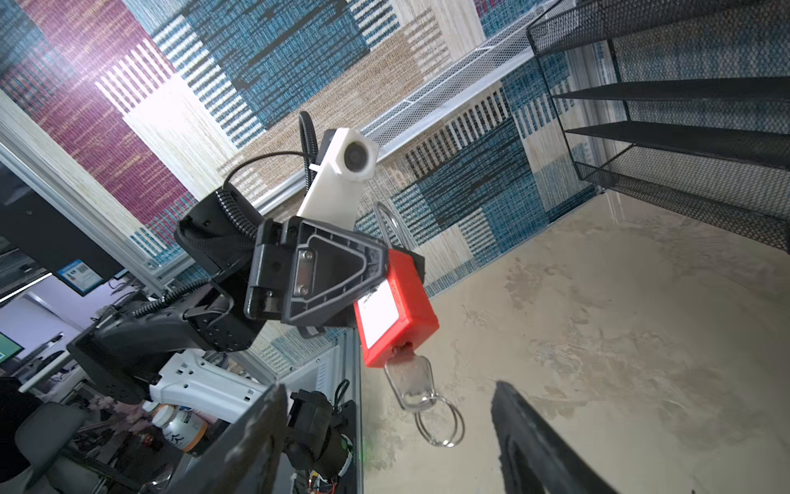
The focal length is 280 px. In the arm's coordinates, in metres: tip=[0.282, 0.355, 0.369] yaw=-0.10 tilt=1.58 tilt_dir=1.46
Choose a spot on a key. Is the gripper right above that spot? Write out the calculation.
Key: pixel (410, 376)
Where the gripper would land: below the image
Error right in the image ≈ -0.001 m
Error up in the image ≈ 0.026 m
Image right, in the arm's axes = (cos(yaw), sin(yaw)) = (cos(-0.10), sin(-0.10)) = (0.995, -0.100)
Image up, in the arm's axes = (-sin(yaw), cos(yaw)) = (0.100, 0.995)
Move = error right × image right + error up × image up = -0.001 × (0.995, -0.100) + 0.026 × (0.100, 0.995) = (0.002, 0.026) m
Target = tip + move = (0.282, 0.355) + (0.002, 0.026) = (0.284, 0.381) m
Distance to move = √(0.002² + 0.026²) = 0.026 m
Lined up (within 0.02 m)? 0.026 ≥ 0.02, so no
